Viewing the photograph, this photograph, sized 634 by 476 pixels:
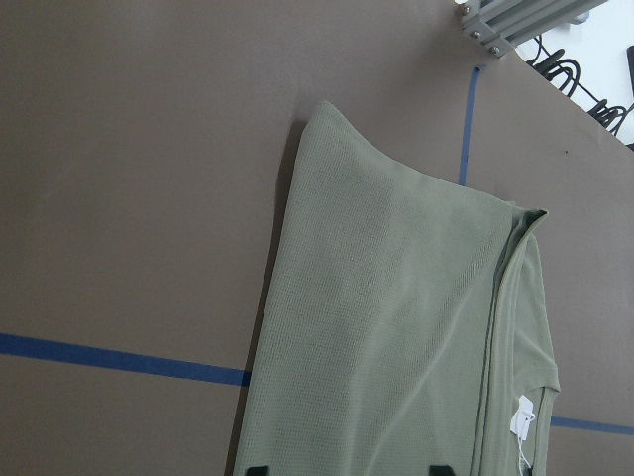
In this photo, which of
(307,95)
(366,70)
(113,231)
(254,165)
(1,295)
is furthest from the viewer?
(366,70)

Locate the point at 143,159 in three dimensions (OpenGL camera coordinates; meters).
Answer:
(-0.107, 0.050, -0.283)

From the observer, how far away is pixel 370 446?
1.159 ft

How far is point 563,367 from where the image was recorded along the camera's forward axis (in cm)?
51.9

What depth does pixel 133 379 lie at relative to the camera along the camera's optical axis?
265 mm

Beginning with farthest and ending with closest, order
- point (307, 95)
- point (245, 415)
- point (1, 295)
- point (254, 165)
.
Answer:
point (307, 95)
point (254, 165)
point (245, 415)
point (1, 295)

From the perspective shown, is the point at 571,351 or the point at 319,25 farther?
the point at 571,351

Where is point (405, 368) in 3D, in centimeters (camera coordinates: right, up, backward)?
(7.3, -10.5, -38.0)

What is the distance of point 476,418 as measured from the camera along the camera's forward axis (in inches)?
16.69

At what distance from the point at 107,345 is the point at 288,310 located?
11.8 centimetres

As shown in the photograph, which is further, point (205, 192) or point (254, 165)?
point (254, 165)

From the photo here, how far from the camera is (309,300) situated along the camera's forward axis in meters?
0.336

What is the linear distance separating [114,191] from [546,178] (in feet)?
1.570

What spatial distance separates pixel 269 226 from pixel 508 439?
31.9cm

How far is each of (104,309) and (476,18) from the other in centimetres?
43.3

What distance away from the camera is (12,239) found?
24.0 cm

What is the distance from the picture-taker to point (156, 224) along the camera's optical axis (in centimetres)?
28.3

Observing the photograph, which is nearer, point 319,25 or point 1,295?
point 1,295

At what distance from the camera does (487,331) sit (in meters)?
0.448

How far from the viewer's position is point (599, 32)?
90.9 centimetres

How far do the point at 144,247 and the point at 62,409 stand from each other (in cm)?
9.7

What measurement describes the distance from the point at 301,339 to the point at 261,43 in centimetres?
21.9

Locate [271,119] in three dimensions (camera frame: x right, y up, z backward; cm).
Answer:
(-3.4, 8.9, -33.9)
